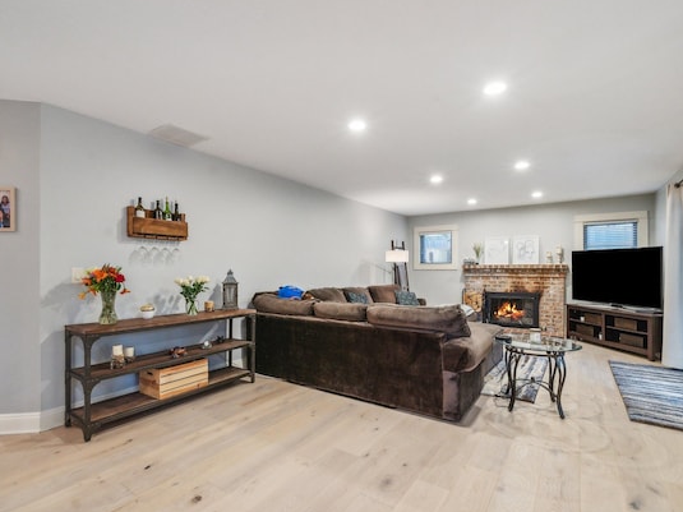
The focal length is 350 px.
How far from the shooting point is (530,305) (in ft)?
23.1

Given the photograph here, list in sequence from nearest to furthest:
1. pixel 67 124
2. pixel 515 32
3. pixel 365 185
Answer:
pixel 515 32
pixel 67 124
pixel 365 185

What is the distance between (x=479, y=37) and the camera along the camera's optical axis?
205cm

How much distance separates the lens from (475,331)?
3665 mm

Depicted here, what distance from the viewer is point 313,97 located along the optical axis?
2763 millimetres

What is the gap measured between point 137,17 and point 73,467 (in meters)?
2.70

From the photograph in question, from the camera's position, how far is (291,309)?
3966 millimetres

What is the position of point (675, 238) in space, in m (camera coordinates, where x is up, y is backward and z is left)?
(0.21, -4.40, -4.08)

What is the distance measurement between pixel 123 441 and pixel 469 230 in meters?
7.18

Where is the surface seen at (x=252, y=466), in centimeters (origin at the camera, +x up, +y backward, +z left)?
(-137, -222, 58)

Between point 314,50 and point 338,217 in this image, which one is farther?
point 338,217

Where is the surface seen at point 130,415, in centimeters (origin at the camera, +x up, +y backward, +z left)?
(-136, -291, 179)

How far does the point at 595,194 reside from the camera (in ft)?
20.3

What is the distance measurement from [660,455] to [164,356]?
3940 millimetres

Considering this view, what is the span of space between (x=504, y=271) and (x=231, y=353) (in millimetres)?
5684

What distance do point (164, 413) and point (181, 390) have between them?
232mm

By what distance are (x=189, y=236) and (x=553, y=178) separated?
16.1ft

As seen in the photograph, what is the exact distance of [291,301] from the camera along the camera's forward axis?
13.2 feet

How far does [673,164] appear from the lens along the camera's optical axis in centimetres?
446

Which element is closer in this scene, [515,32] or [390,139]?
[515,32]

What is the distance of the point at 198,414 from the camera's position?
303cm

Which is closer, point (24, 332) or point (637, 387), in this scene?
point (24, 332)

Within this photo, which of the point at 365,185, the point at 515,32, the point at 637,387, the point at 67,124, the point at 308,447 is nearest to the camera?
the point at 515,32
